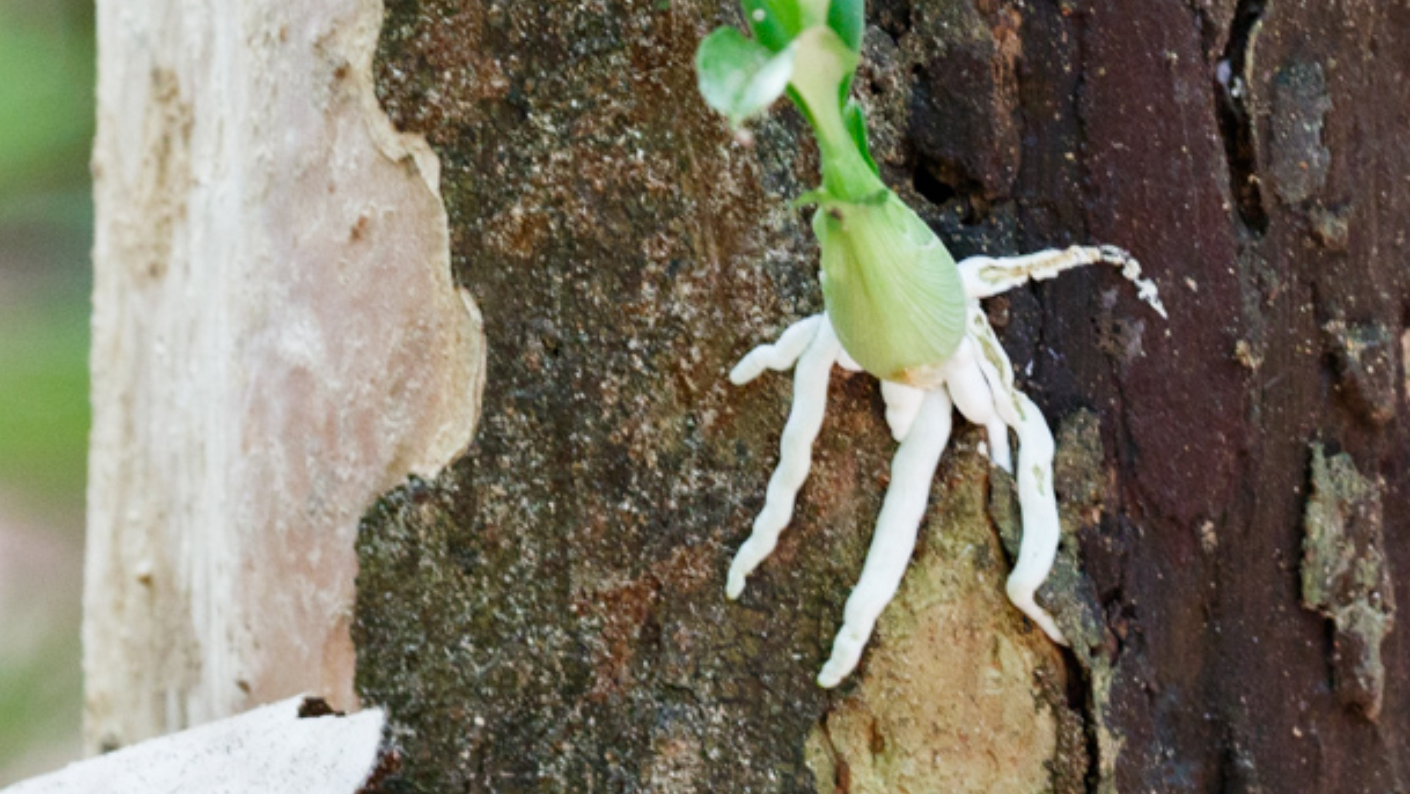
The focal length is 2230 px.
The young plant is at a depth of 13.1 cm.
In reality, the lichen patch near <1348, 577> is 0.6 cm wide.
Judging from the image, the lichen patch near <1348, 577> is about 2.0 cm long.
